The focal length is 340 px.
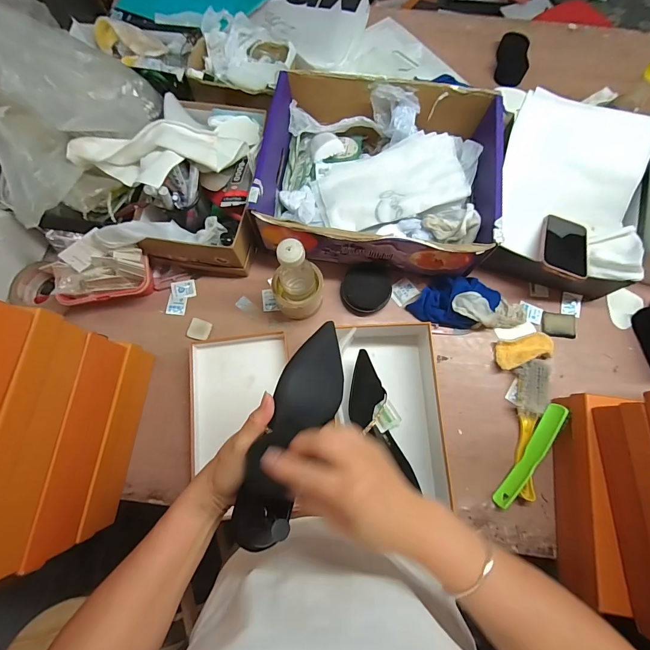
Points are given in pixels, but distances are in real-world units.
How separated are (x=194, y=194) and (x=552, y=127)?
2.223 feet

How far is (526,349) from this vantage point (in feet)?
2.055

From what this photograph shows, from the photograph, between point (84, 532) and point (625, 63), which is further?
point (625, 63)

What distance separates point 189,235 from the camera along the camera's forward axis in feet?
2.118

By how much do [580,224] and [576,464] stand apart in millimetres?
427

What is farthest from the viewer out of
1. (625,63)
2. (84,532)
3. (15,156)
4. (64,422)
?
(625,63)

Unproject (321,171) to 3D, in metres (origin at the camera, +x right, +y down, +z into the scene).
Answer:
(-0.007, -0.310, 0.689)

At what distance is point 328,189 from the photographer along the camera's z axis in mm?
665

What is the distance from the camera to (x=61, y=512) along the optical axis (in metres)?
0.443

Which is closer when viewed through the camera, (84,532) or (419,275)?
(84,532)

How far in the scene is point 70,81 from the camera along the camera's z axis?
1.805 feet

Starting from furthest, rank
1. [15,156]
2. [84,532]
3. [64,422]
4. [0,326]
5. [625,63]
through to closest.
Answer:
[625,63], [15,156], [84,532], [64,422], [0,326]

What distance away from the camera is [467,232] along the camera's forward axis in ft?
1.898

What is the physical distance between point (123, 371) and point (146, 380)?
6.7 centimetres

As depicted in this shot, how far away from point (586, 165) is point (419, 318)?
1.387 feet

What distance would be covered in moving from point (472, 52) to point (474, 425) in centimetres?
87.2

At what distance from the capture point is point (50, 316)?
1.315 ft

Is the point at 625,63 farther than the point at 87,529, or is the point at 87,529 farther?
the point at 625,63

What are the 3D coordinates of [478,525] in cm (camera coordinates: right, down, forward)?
(24.8, 32.2, 55.2)

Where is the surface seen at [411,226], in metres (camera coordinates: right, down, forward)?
(0.154, -0.175, 0.607)

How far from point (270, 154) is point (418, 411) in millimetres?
524

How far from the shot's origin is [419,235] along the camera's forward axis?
2.009 ft

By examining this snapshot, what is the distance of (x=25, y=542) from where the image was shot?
392 millimetres
